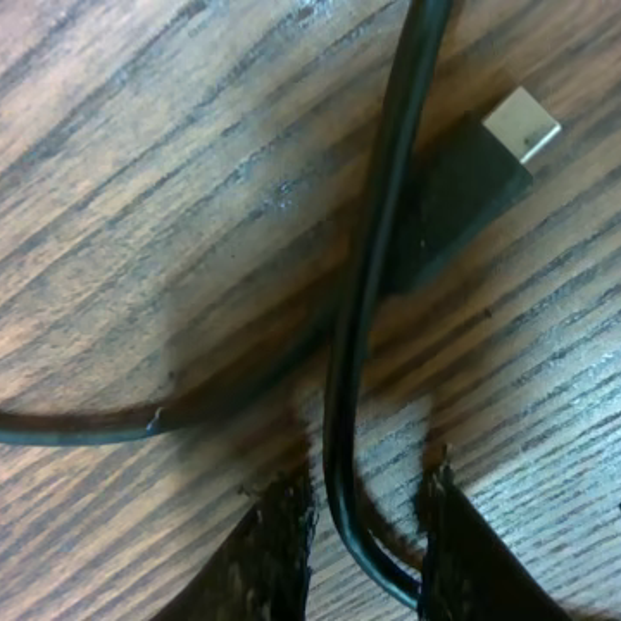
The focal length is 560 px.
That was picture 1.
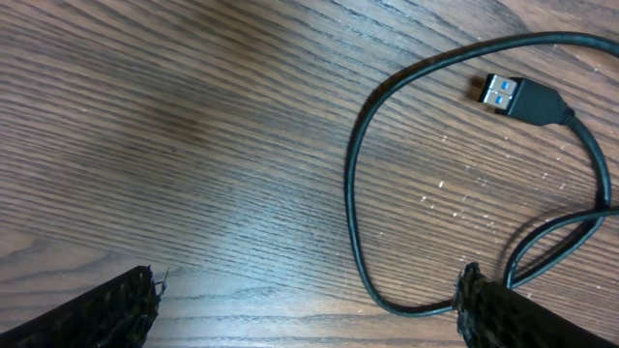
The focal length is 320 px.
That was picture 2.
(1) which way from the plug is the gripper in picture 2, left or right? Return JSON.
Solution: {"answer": "left"}
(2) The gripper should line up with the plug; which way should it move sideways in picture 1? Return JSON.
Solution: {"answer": "right"}
